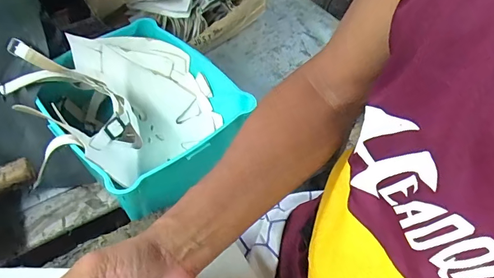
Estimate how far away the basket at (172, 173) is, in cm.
62.5
